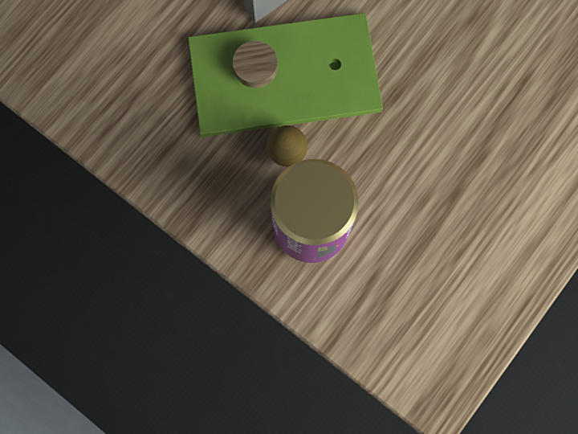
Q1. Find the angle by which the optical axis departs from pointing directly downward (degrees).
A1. approximately 12 degrees

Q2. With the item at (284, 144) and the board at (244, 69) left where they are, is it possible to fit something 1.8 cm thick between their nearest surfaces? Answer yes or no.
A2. no

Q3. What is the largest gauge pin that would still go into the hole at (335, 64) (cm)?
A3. approximately 1.2 cm

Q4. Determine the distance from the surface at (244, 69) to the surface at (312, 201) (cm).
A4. approximately 18.7 cm

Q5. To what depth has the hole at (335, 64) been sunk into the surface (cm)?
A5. approximately 0.9 cm

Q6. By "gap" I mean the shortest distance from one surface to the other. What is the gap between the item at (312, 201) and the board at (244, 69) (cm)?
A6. approximately 6.8 cm

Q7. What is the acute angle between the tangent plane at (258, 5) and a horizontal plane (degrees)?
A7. approximately 90 degrees

